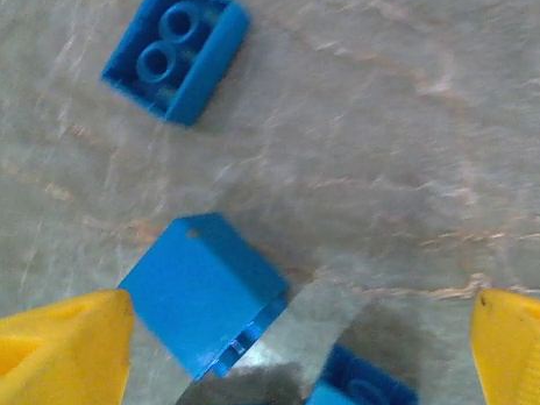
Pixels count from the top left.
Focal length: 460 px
**Would it be false to say the blue block near 184,36 is to the right of the blue lego near 352,393 from the camera's view?
a) no
b) yes**
b)

**If this photo were rotated 90 degrees counterclockwise, would the blue lego near 352,393 be above or below the blue block near 184,36?
a) below
b) above**
b)

